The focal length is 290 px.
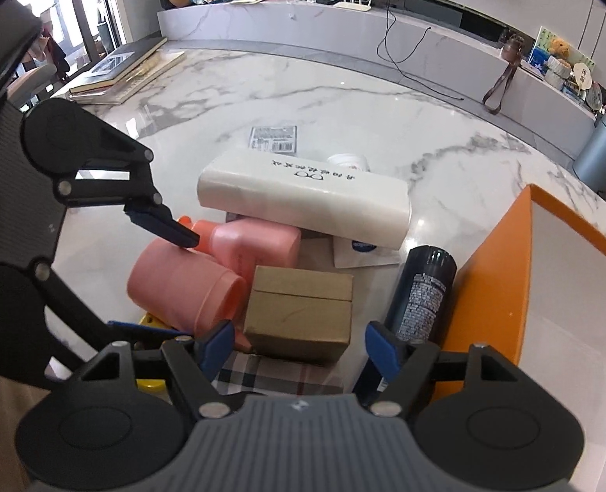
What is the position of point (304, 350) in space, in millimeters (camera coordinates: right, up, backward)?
(1, -61, -163)

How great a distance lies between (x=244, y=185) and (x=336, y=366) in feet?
0.468

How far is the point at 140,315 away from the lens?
212 mm

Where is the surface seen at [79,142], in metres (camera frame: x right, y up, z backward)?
(-0.108, 0.052, -0.105)

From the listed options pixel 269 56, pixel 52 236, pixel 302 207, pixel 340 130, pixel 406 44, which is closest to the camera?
pixel 52 236

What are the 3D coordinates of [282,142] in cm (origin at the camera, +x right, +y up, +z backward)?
(-1.9, 9.4, -25.5)

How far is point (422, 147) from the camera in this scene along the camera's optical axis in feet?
1.087

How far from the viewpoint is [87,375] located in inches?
2.35

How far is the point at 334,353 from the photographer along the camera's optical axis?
0.536 feet

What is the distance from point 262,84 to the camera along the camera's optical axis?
1.360ft

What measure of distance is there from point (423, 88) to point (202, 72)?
1237 mm

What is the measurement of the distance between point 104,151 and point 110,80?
0.448 m

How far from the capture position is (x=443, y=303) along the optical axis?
0.635ft

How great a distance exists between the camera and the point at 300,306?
0.160m

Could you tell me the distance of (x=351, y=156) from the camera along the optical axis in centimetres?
27.2

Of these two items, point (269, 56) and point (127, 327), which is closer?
point (127, 327)

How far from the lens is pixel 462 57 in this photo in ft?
3.615

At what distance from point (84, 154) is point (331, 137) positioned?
0.279 m

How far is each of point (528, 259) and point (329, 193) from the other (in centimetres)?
13.5

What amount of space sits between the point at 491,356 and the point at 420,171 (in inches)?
10.68

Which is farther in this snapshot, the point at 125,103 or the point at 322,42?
the point at 322,42

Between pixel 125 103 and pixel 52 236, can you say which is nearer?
pixel 52 236

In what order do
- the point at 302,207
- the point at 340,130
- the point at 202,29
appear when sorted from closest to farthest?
the point at 302,207
the point at 340,130
the point at 202,29
